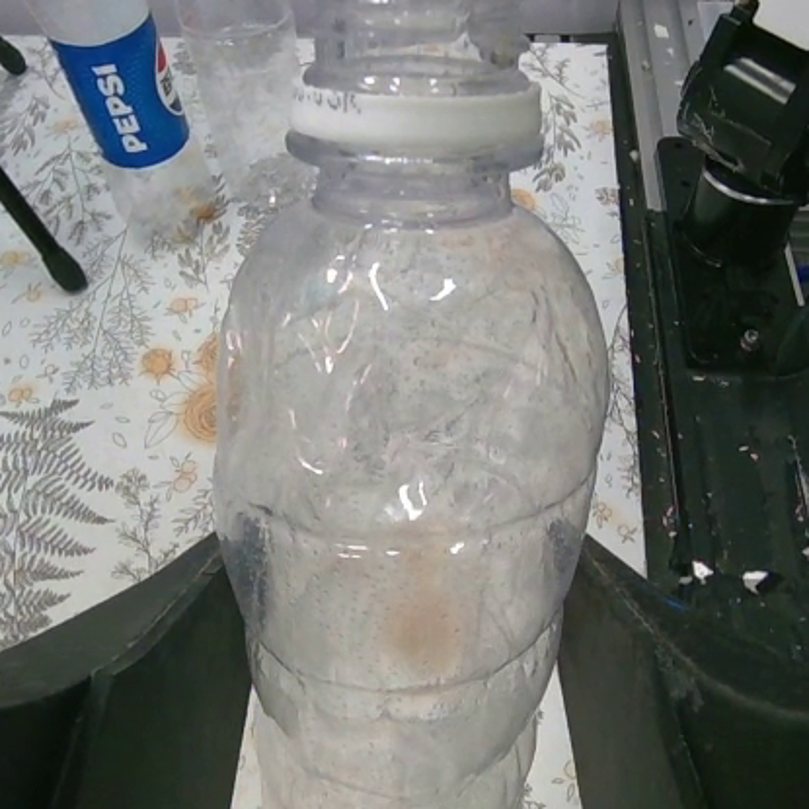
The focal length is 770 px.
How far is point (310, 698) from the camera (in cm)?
11.3
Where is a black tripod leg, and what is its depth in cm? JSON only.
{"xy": [8, 57], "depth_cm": 60.0}
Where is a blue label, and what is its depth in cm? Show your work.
Position in the image: (121, 78)
Edges: (107, 44), (153, 164)
Size in the image = √((153 − 107)² + (164 − 44)²) = 129 px
True size ≈ 7.0 cm
Depth = focal length × true size ÷ size in the image = 770 × 7.0 ÷ 129 = 41.8 cm
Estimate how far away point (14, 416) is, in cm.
43.8
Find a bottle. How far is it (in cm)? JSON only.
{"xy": [416, 359], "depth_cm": 9.4}
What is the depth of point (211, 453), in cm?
42.2
